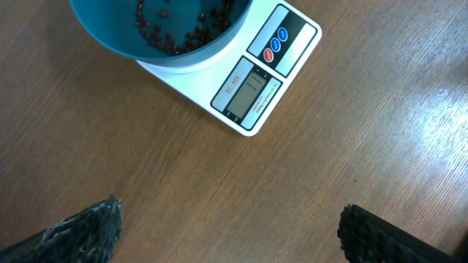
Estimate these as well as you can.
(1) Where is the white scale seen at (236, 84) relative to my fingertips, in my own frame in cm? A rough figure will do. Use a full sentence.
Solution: Along the gripper's own axes, the white scale seen at (236, 84) is offset from the fingertips by 0 cm right, 0 cm up and 19 cm forward.
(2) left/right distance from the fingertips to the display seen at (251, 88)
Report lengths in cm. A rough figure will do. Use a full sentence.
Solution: To be in line with the display seen at (251, 88), the fingertips should slide 2 cm right.
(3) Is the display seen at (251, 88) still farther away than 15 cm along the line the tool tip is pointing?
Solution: Yes
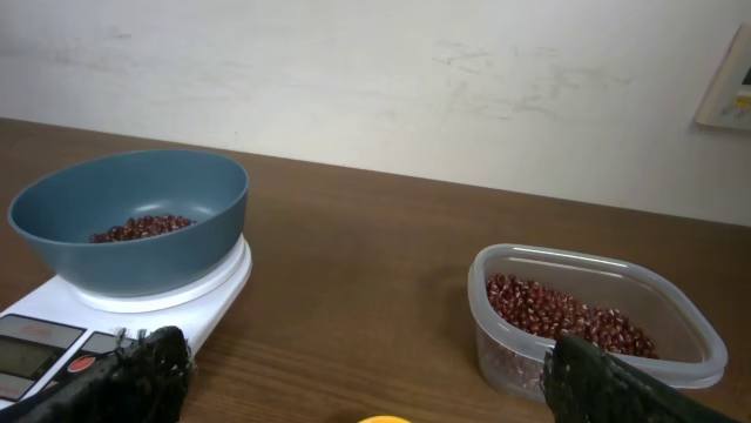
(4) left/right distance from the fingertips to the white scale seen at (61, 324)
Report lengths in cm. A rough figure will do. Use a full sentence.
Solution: To be in line with the white scale seen at (61, 324), the fingertips should slide 23 cm left.
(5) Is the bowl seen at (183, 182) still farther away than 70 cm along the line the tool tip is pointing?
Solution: No
